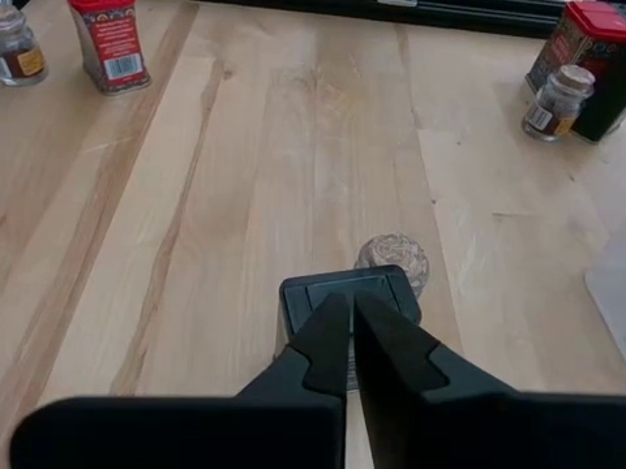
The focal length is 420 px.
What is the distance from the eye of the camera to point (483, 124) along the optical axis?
41.0 cm

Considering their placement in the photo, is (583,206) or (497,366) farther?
(583,206)

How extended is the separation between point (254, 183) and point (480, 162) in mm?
200

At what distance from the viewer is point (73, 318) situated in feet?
0.80

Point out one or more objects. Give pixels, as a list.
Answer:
- mid-worktop tin (342, 289)

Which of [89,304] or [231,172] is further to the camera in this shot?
[231,172]

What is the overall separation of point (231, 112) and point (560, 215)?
0.29 meters

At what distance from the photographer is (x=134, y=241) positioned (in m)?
0.28

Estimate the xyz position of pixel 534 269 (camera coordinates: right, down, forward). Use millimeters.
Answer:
(159, 25, 305)

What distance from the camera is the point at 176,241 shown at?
28.6cm

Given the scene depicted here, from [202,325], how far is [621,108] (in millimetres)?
406

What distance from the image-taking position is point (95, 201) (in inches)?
11.81

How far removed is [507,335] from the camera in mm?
269

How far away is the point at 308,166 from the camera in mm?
347

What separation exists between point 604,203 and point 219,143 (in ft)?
1.07

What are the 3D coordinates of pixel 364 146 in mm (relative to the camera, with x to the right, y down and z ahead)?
(45, -77, 370)

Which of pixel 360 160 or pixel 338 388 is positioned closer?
pixel 338 388

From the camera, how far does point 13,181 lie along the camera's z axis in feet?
0.99
